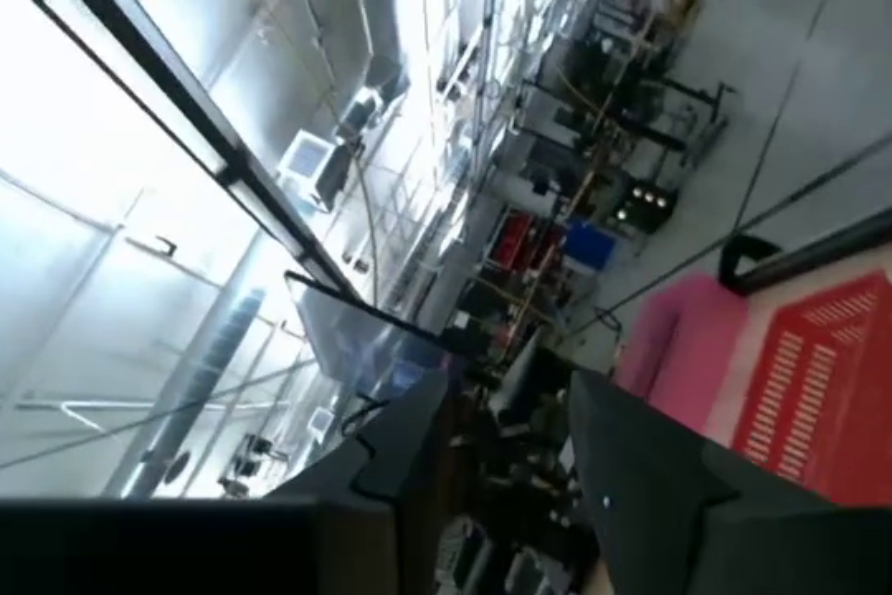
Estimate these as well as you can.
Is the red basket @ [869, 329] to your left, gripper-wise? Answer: No.
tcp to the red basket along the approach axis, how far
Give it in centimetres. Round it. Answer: 20 centimeters.
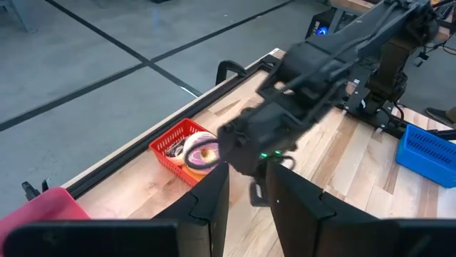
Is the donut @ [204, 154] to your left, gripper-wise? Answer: Yes.
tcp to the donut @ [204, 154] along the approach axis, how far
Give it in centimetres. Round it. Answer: 31 centimeters.
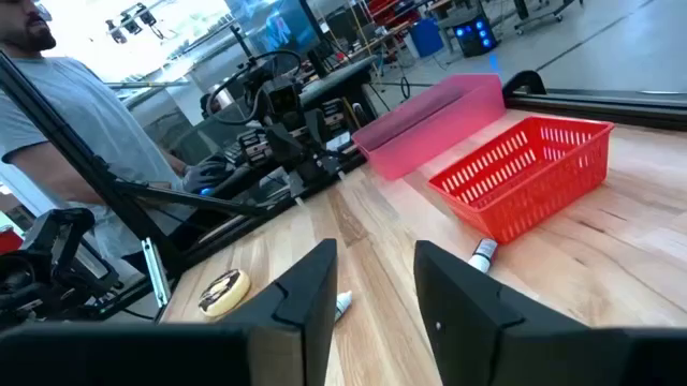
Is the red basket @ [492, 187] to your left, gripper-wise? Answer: No.
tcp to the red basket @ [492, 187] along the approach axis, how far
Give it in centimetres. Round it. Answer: 30 centimeters.
